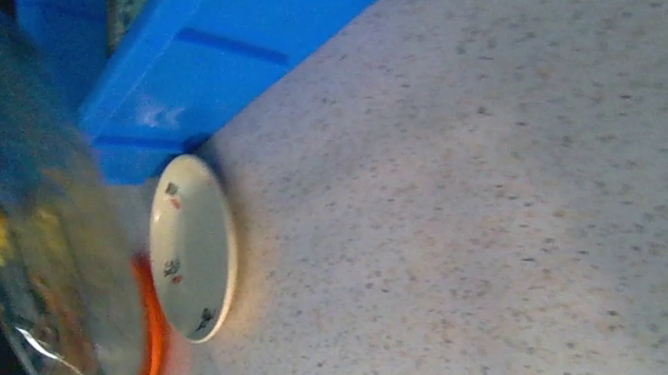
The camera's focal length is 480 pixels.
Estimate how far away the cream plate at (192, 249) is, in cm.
38.5
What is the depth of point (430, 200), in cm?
23.0
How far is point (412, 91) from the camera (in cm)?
23.4
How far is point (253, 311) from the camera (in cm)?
35.0
